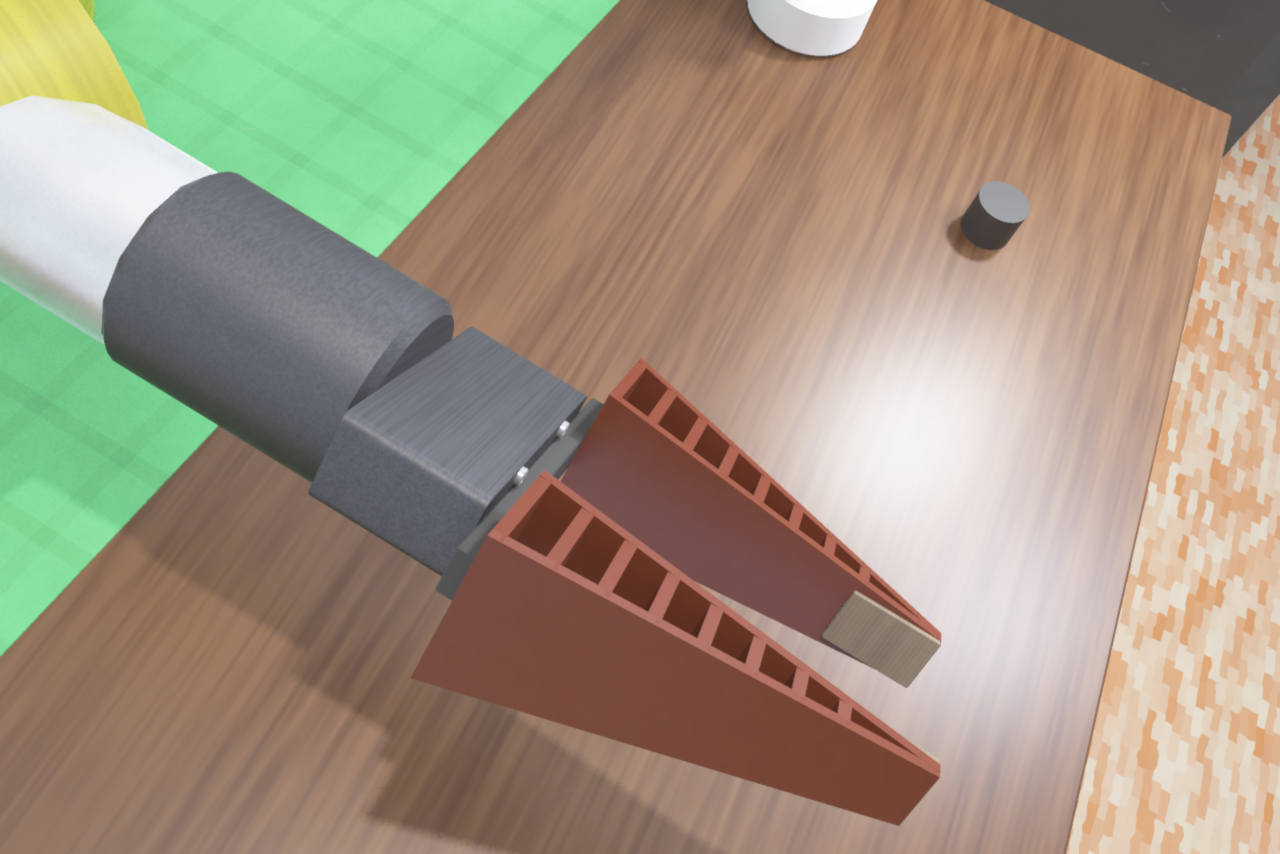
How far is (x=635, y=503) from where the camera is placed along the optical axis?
330mm

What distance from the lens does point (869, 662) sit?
32.6cm

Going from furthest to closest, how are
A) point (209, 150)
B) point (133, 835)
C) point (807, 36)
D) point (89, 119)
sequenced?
point (807, 36) > point (209, 150) > point (133, 835) > point (89, 119)

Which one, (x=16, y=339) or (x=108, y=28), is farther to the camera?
(x=108, y=28)

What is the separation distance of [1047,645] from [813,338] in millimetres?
177

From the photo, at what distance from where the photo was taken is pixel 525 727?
44.8cm

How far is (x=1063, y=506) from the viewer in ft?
1.80

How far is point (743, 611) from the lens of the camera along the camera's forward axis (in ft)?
1.61

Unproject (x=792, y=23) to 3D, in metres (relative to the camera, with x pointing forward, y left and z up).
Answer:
(0.650, -0.085, 0.224)

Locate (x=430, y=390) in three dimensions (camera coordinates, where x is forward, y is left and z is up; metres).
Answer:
(0.291, 0.052, 0.009)

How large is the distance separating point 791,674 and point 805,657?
224 millimetres

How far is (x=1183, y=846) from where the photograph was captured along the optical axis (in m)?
1.27

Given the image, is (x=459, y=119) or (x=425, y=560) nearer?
(x=425, y=560)

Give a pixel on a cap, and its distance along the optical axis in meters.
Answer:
[994, 215], 0.603 meters

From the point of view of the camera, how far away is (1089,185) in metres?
0.66

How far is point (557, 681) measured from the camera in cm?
25.3

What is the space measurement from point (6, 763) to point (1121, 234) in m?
0.59

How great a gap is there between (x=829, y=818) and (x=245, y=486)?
0.27 metres
